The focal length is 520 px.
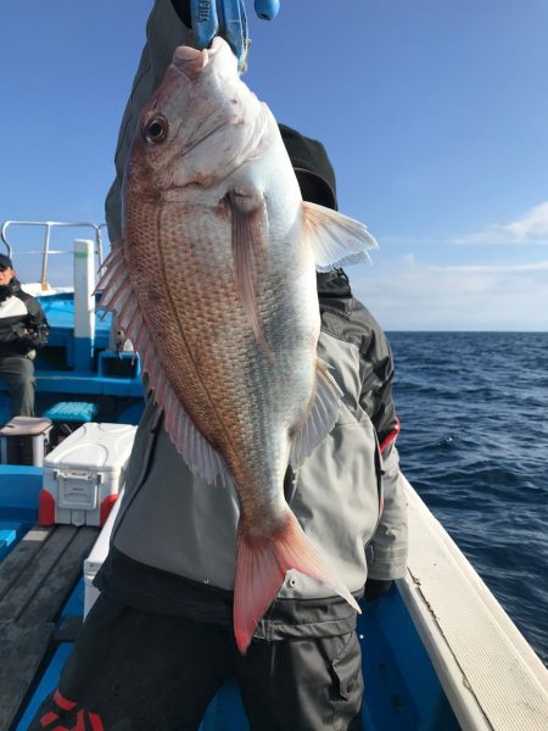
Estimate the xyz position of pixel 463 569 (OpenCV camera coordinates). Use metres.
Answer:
(0.94, 1.02, 2.61)

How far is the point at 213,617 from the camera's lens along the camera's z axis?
4.97 feet

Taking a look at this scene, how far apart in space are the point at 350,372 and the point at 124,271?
0.82 m

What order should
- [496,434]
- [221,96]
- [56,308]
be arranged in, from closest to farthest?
[221,96]
[56,308]
[496,434]

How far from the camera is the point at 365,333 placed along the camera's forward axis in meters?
1.89

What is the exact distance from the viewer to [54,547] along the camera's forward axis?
3.50 metres

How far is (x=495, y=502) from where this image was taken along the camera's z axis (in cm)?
792

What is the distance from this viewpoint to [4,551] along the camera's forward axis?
359cm

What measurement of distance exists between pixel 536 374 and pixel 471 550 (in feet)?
77.6

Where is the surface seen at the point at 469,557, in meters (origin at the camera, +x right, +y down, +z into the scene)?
(2.26, 2.22, 6.06)

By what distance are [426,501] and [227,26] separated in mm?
7517

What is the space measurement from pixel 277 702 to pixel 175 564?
1.61 ft

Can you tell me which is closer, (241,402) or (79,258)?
(241,402)

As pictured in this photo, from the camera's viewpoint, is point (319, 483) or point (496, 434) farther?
point (496, 434)

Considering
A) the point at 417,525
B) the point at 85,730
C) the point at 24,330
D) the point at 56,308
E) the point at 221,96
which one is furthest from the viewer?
the point at 56,308

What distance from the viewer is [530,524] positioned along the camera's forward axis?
23.2 ft

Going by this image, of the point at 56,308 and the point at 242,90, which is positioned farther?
the point at 56,308

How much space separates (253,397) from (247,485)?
24 centimetres

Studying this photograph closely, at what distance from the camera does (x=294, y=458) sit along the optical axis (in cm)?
145

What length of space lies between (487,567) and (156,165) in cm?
599

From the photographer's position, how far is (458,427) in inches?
529

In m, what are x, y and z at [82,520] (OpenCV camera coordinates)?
(-1.37, 1.11, 3.75)

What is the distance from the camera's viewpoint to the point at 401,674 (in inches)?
98.0
